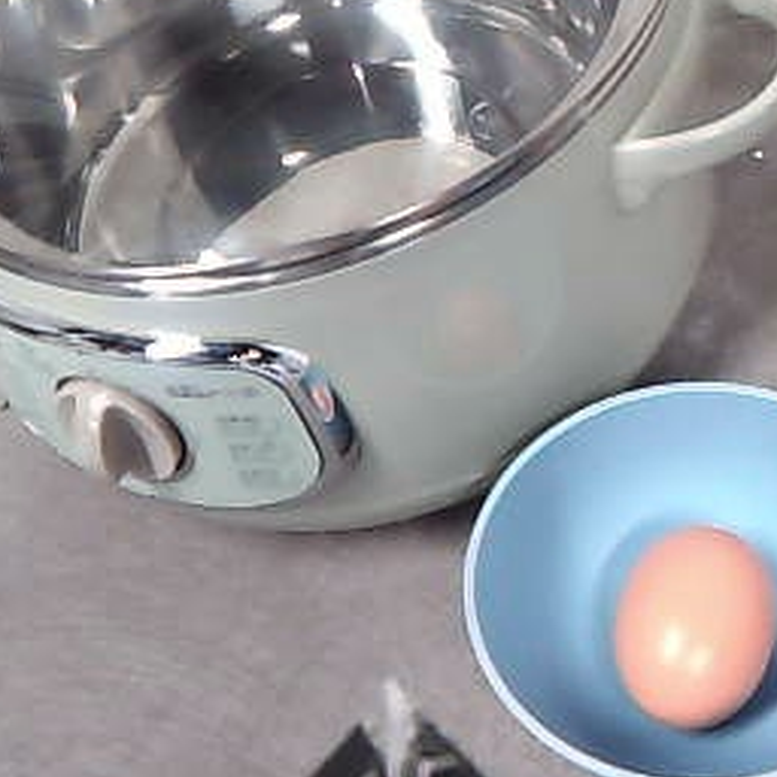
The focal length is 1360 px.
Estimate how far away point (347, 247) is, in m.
0.333
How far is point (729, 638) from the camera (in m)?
0.366
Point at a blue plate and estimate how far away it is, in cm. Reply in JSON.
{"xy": [541, 556], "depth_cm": 39.5}
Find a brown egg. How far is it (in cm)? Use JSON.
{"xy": [696, 623], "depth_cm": 36.8}
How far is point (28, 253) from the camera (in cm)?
36.3
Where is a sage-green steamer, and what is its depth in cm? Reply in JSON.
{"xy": [311, 189], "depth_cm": 51.8}
